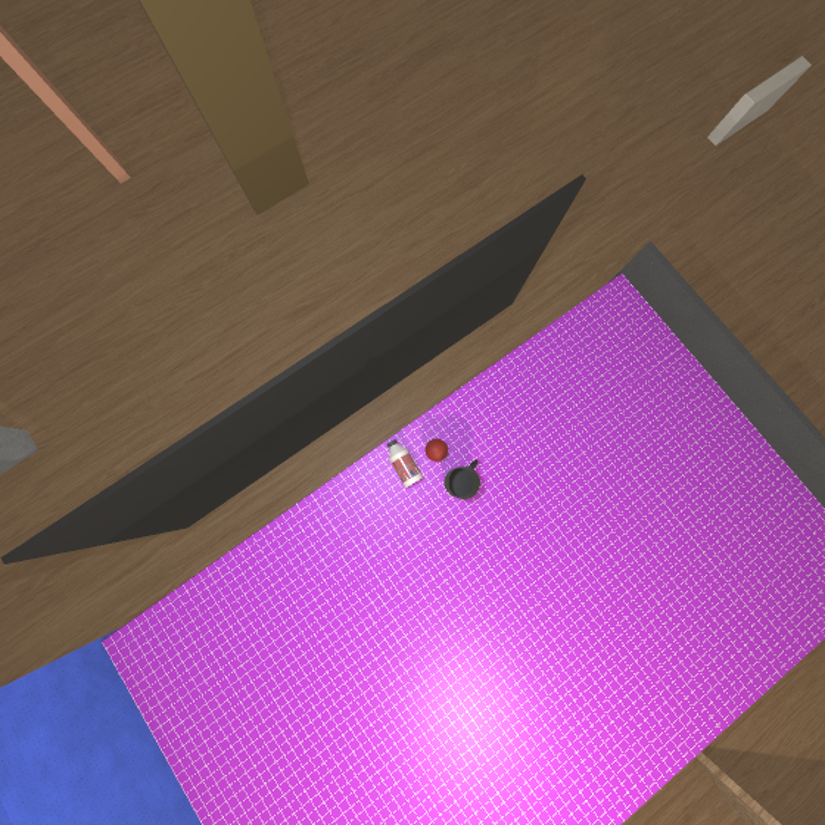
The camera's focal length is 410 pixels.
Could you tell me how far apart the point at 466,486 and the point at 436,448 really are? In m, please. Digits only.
0.152
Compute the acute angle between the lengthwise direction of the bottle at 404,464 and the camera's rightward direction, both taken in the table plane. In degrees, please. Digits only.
60
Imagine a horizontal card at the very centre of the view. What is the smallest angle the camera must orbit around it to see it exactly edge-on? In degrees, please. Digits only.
80
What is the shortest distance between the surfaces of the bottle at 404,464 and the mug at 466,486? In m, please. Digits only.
0.064
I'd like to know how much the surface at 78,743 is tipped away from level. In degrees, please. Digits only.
90
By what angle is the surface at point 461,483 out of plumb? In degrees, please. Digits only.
89
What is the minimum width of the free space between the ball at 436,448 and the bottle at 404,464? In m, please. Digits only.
0.039
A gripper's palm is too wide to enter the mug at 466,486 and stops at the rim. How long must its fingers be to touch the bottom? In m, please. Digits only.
0.101
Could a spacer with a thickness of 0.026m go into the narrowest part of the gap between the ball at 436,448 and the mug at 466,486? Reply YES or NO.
YES
